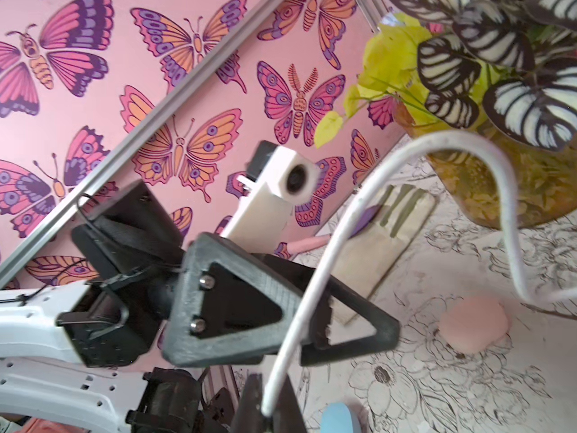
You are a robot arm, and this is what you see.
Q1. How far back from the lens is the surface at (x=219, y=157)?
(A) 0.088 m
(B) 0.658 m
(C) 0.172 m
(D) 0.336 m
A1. B

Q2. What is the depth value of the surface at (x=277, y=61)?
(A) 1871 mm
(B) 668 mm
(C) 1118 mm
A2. B

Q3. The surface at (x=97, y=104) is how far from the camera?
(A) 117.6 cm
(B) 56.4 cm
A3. B

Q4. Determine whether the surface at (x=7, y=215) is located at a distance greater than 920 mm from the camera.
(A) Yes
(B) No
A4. B

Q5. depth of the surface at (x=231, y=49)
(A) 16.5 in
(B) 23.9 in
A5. B

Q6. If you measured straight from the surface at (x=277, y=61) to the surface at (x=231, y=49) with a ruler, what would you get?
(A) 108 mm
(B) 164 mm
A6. A

